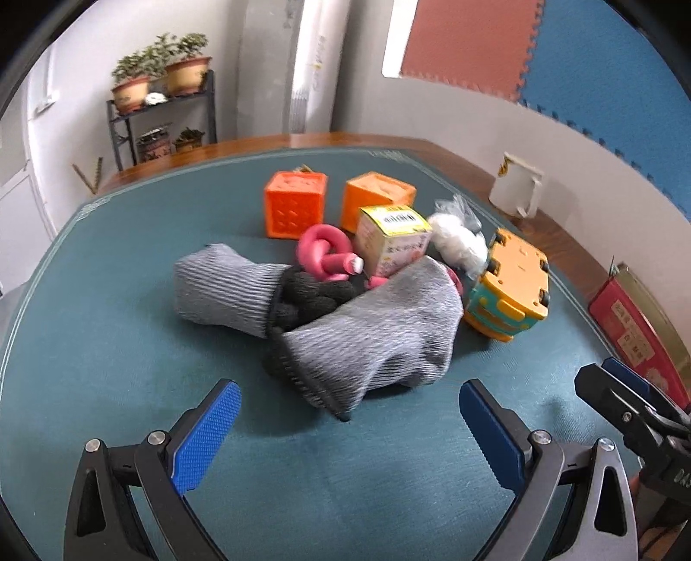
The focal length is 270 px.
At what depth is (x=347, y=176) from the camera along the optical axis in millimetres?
385

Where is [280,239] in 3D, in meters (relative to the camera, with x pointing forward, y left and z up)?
(0.252, 0.068, 0.063)

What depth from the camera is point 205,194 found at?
317 millimetres

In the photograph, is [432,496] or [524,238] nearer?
[432,496]

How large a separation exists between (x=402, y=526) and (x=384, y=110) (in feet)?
4.129

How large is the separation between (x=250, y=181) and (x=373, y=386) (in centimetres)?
35.3

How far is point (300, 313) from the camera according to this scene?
0.495 ft

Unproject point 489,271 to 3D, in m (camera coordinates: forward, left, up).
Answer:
(0.157, -0.092, 0.021)

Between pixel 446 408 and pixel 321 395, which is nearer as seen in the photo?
pixel 321 395

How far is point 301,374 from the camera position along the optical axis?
0.112 metres

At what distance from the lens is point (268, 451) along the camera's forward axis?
125 millimetres

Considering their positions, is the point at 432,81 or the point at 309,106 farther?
the point at 309,106

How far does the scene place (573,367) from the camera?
180 mm

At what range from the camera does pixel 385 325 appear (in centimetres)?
12.0

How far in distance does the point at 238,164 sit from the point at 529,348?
513 mm

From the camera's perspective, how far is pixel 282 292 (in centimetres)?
14.6

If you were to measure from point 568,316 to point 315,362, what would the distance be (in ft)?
0.953
